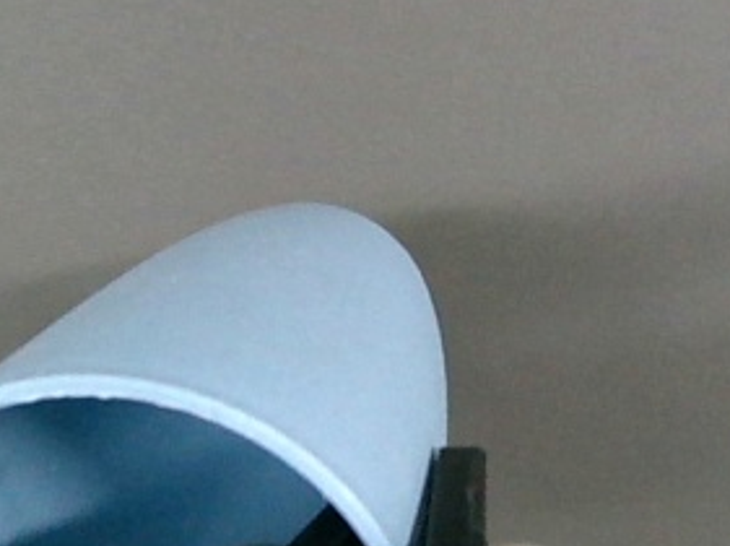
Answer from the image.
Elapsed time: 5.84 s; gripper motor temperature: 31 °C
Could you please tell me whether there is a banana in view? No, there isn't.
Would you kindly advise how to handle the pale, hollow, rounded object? Please grip it gently but steadily by its wall so that it neither slips nor gets squeezed out of shape.
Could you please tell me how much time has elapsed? The elapsed time is 5.84 s.
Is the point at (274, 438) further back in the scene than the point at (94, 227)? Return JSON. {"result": false}
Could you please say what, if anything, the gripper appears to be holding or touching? The dark gripper parts appear to be holding or touching the pale blue, hollow, cup-like object.
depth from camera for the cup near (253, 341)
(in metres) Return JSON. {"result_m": 0.157}
